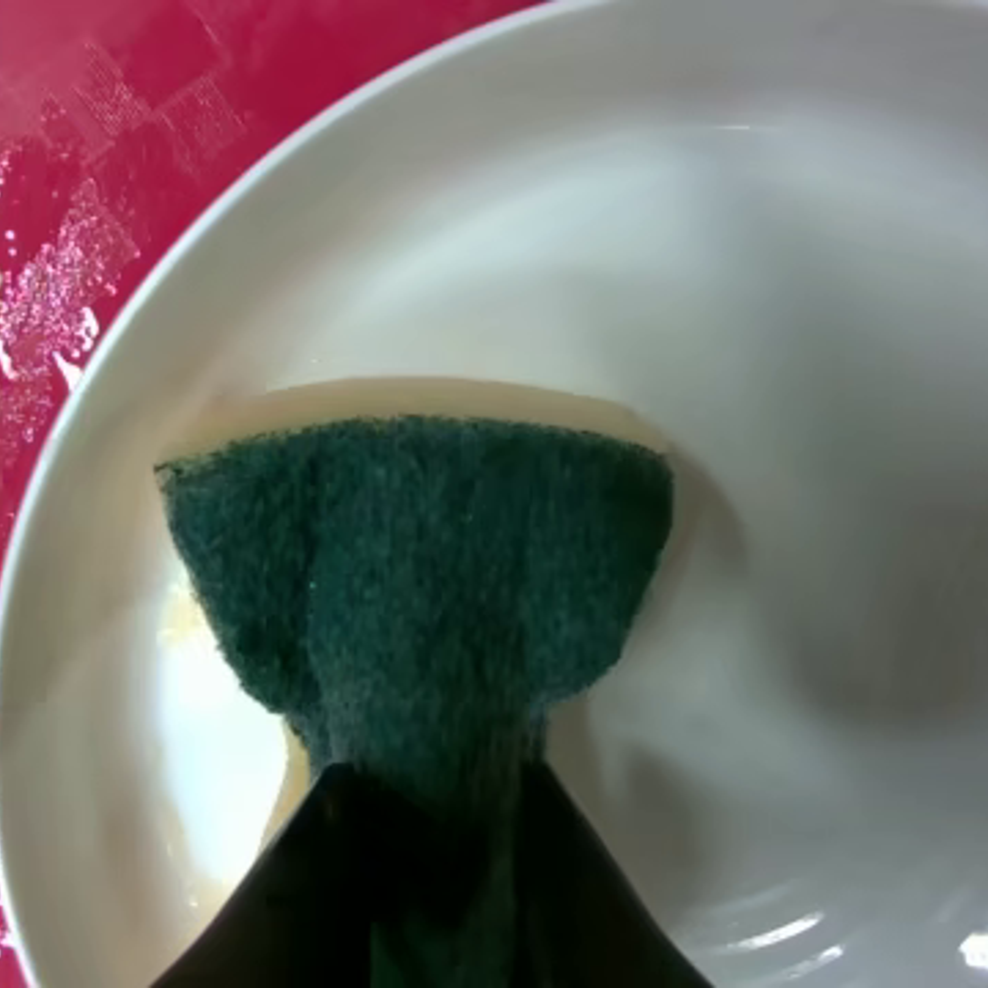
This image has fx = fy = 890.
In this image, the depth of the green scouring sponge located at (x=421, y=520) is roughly 3.7 inches.
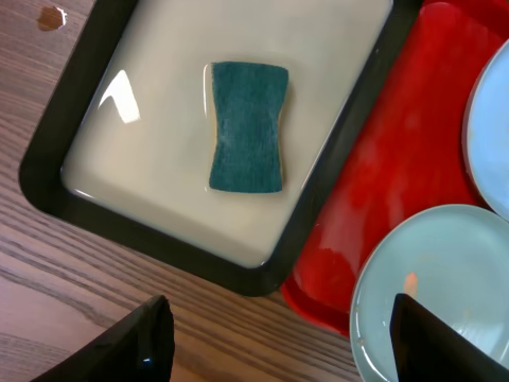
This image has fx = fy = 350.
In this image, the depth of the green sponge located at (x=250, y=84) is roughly 9.3 inches.
